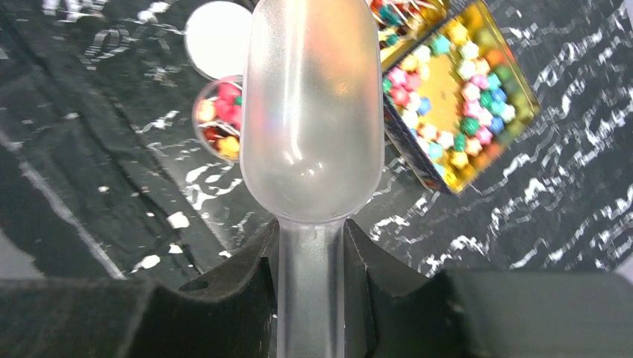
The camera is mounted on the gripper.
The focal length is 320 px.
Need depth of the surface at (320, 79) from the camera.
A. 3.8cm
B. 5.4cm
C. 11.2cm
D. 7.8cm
C.
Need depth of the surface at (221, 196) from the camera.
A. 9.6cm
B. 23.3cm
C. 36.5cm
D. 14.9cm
C.
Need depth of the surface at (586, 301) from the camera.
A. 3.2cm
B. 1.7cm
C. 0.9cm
A.
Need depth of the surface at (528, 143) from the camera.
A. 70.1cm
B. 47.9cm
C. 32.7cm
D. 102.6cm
B.
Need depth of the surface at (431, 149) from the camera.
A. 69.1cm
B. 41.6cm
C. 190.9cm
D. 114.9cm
B.
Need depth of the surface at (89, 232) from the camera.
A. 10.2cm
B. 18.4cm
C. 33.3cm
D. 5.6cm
C.
